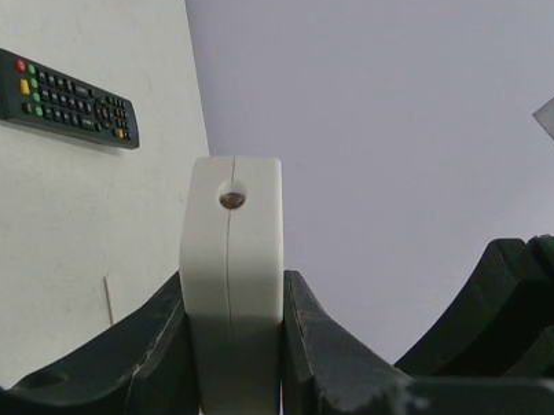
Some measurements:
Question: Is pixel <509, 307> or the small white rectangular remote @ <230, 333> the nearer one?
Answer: Should be the small white rectangular remote @ <230, 333>.

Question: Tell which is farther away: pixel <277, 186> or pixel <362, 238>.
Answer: That's pixel <362, 238>.

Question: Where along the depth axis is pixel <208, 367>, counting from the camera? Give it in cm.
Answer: It's 10.8 centimetres away.

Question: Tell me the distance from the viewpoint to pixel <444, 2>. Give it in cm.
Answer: The depth is 86.5 centimetres.

